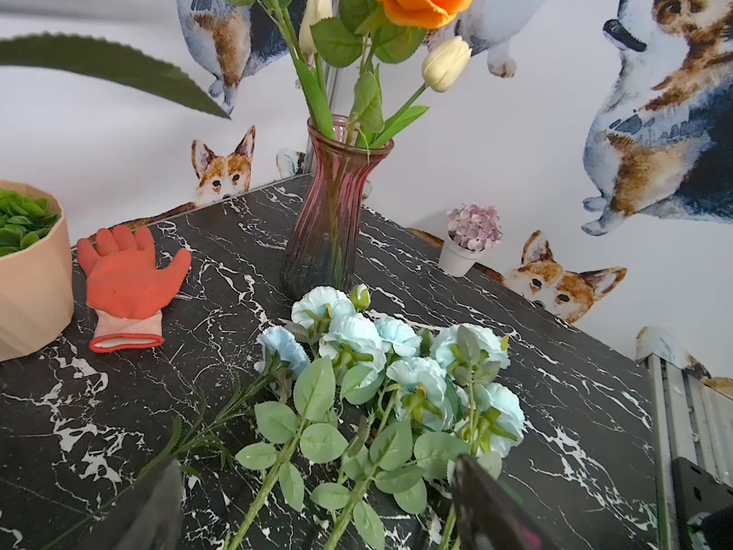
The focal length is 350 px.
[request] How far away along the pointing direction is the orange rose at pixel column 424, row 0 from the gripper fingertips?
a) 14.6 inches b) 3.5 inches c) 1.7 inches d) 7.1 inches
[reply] d
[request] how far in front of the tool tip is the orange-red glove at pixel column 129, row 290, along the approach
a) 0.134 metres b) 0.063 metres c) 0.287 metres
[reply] c
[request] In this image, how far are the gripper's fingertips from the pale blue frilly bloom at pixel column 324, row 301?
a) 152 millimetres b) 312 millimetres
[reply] b
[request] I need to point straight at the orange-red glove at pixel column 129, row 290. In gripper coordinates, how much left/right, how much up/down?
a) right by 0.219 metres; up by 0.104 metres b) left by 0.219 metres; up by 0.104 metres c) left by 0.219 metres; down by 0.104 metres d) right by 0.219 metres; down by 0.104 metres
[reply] c
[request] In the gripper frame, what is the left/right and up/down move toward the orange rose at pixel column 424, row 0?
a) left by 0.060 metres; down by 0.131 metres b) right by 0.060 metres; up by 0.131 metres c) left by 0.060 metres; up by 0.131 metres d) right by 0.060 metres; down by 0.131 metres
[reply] b
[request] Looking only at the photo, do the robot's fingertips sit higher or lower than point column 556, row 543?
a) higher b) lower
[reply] a
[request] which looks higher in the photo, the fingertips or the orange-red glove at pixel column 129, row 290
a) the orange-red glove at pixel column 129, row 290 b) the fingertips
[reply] a
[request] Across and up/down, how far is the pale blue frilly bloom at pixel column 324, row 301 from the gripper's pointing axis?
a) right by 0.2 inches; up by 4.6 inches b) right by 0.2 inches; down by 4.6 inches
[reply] b
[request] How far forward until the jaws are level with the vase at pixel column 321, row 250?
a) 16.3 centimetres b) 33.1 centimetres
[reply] b
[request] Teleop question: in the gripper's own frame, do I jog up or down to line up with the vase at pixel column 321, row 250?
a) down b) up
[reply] a
